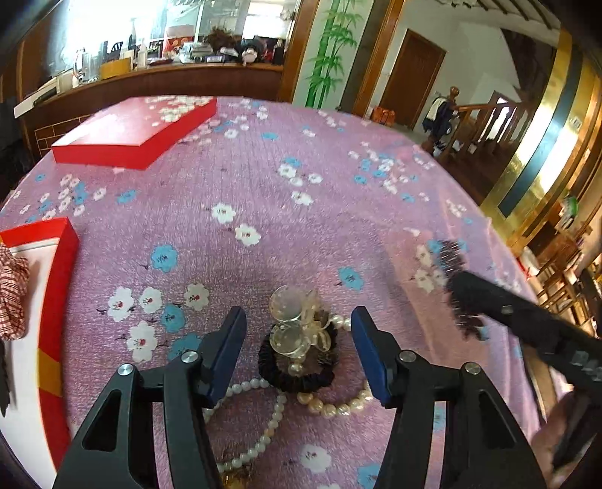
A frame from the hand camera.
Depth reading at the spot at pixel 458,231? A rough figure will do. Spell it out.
twenty-nine centimetres
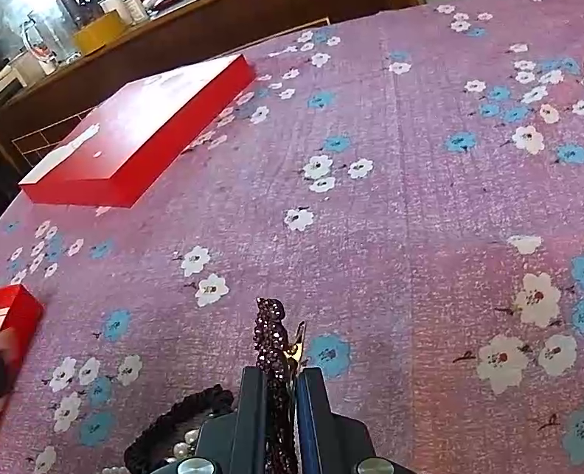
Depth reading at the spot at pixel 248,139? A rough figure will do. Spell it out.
forty-one centimetres
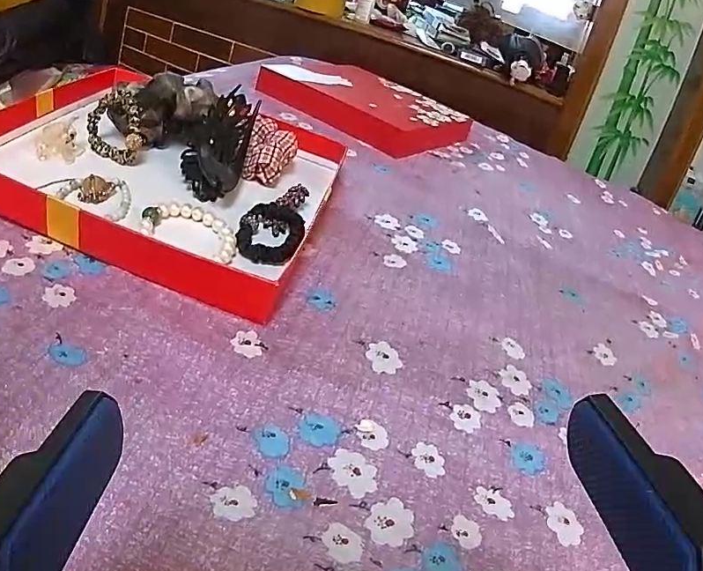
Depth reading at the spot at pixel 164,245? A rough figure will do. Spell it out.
twenty-nine centimetres
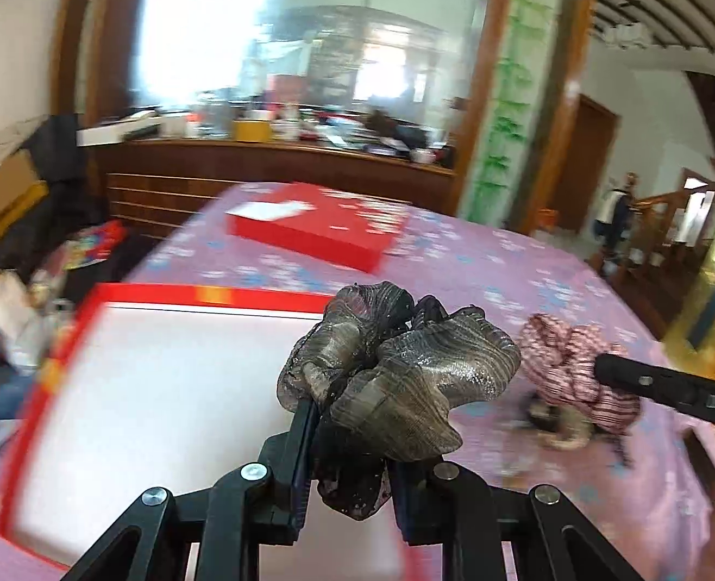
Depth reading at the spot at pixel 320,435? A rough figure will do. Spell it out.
nine centimetres
